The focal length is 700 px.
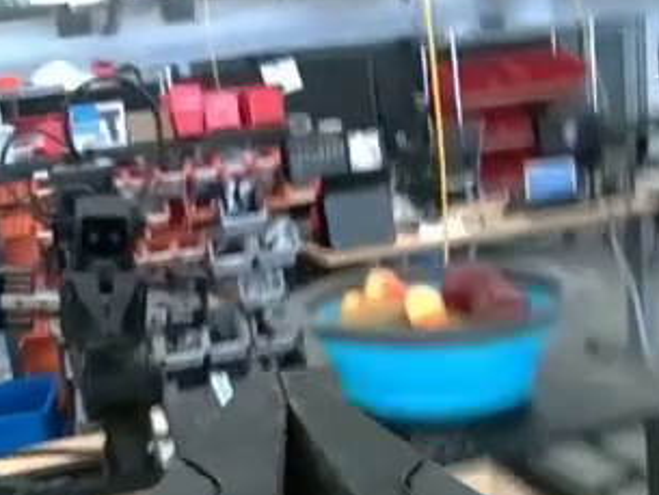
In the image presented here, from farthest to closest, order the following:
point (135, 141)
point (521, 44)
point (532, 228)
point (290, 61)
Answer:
point (521, 44)
point (290, 61)
point (532, 228)
point (135, 141)

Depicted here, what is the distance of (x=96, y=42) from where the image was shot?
4.61m

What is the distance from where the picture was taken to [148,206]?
96.21 inches

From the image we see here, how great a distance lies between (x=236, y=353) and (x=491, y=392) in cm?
195.8

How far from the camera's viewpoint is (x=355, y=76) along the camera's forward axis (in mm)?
5109

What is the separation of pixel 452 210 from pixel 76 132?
1542 mm

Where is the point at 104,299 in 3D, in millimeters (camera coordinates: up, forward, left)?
(-43, 561, 189)

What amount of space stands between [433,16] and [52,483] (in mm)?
5024

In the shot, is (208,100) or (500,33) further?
(500,33)

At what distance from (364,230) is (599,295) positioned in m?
2.25

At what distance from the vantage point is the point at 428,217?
9.298 feet

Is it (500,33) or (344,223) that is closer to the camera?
(344,223)

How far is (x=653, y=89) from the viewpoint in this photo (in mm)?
5536

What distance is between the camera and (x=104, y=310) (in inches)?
21.62

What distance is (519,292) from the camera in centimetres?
55.6

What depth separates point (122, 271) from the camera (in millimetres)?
578

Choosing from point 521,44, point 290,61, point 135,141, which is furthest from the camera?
point 521,44

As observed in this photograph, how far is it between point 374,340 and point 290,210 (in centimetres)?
217.1

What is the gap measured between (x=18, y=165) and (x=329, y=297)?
235.7 cm

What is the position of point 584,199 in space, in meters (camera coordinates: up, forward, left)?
(0.175, 2.851, -0.937)

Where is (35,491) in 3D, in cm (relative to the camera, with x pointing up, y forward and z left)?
(-25.3, 67.0, 30.4)

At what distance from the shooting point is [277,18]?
493.6 cm
